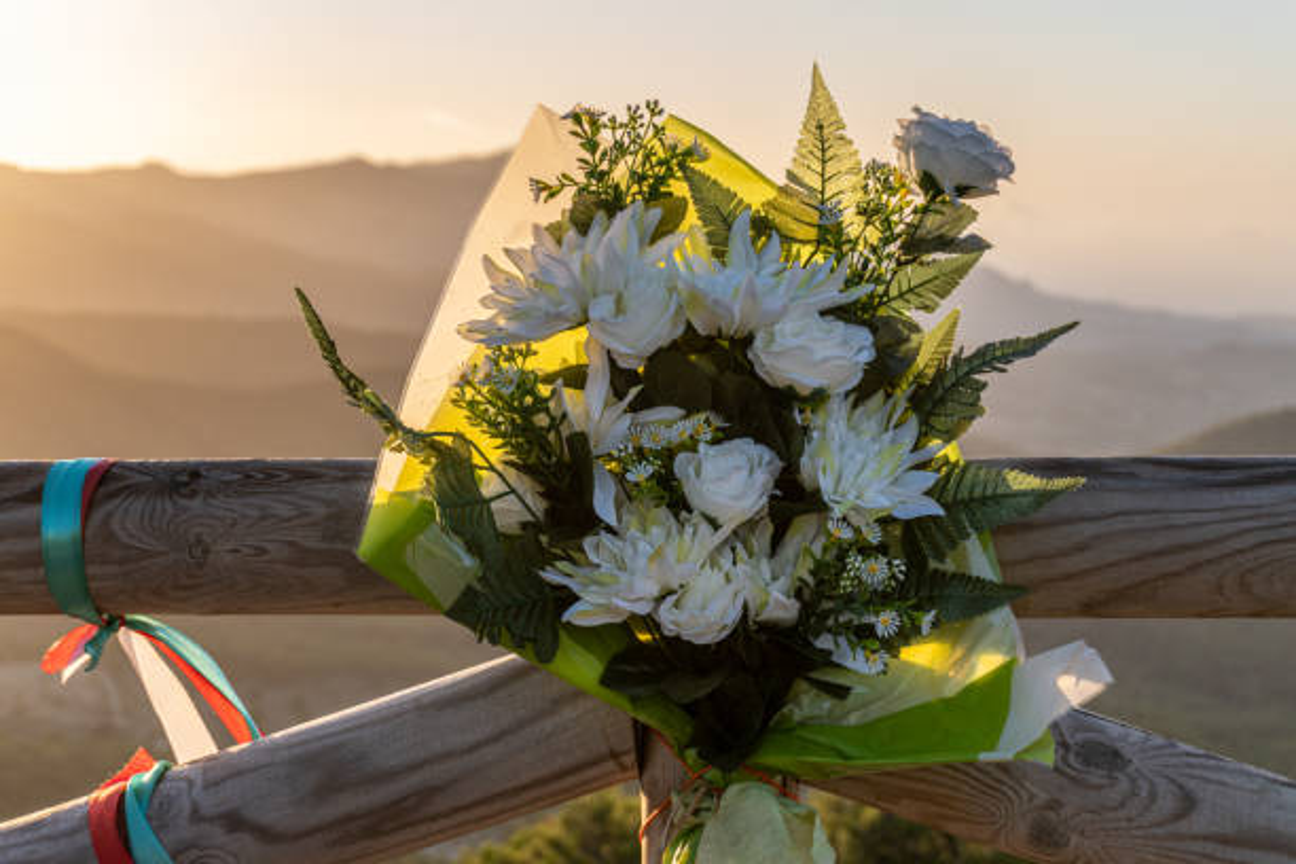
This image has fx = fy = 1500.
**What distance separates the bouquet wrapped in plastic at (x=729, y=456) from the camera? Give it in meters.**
Around 0.858 m.

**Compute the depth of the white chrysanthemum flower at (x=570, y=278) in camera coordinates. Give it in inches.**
Roughly 34.8 in.

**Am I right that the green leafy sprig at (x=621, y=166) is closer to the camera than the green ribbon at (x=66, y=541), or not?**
yes

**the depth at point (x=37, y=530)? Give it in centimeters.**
121.1 cm.

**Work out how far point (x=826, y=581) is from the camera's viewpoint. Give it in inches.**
35.0 in.

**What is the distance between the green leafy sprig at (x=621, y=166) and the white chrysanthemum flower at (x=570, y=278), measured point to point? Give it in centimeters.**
Somewhere around 13.0 cm.

